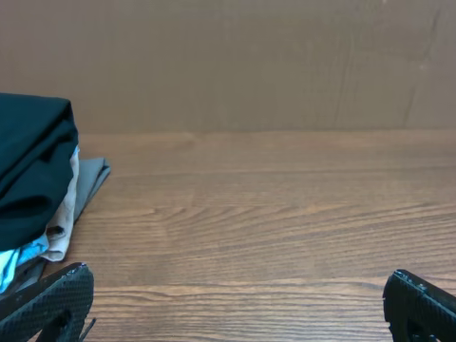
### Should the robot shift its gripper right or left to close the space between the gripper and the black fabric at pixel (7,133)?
Left

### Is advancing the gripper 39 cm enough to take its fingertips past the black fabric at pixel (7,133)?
Yes

